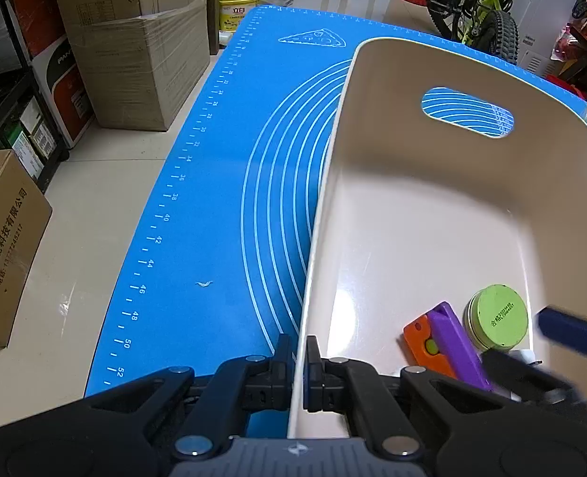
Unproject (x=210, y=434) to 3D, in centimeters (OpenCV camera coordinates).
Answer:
(-1.7, 3.9, 6.1)

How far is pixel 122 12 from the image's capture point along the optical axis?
2.025ft

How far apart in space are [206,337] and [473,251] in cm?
21.8

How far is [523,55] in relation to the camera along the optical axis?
3.712 feet

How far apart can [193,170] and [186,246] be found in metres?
0.073

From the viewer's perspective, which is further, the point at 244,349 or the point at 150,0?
the point at 150,0

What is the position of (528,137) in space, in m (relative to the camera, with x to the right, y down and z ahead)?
(0.195, -0.088, 0.238)

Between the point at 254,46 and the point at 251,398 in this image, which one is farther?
the point at 254,46

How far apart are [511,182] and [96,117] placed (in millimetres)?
1139

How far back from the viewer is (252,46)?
1.300 feet

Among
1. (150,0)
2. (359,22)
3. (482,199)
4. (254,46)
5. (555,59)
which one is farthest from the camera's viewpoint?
(555,59)

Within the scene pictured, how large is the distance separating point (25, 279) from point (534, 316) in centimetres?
96.4

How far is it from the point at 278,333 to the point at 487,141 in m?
0.227

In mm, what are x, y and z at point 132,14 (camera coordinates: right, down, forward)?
(-366, -515, 622)

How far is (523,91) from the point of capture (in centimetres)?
21.2

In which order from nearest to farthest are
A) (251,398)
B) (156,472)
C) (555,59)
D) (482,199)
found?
(156,472) < (251,398) < (482,199) < (555,59)

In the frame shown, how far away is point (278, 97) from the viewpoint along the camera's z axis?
1.124 feet

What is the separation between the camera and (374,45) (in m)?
0.203

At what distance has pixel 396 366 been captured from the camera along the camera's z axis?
0.700 feet

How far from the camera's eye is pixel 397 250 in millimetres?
260

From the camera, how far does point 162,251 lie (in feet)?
0.795

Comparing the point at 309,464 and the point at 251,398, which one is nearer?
the point at 309,464

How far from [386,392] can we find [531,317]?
0.765ft
